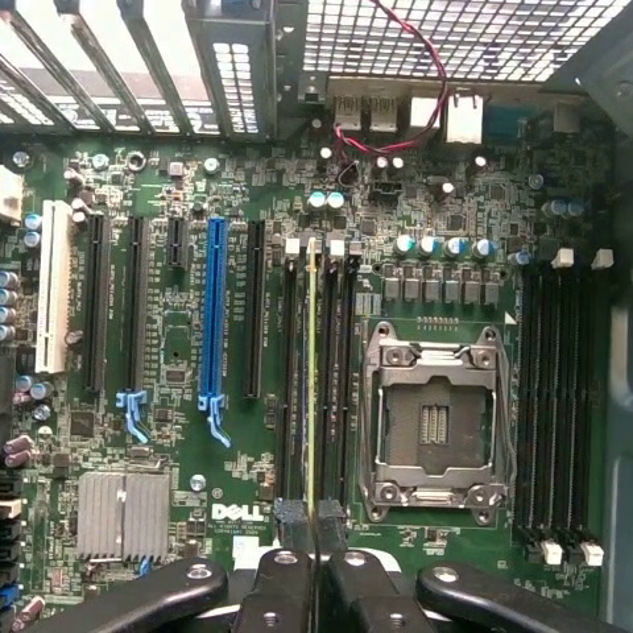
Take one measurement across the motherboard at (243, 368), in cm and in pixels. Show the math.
Physical span: about 30.7 cm
Endpoints: (17, 369), (604, 367)
Span in the image = sqrt((604 - 17)^2 + (369 - 367)^2) = 587 px
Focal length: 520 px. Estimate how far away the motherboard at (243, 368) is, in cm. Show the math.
Distance = focal length * physical span / span in the image = 520 * 30.7 / 587 = 27.2 cm
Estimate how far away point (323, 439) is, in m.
0.268
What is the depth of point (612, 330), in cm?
27.2
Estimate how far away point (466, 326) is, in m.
0.272
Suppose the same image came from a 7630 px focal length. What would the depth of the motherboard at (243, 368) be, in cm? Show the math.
Distance = focal length * physical span / span in the image = 7630 * 30.7 / 587 = 399.0 cm
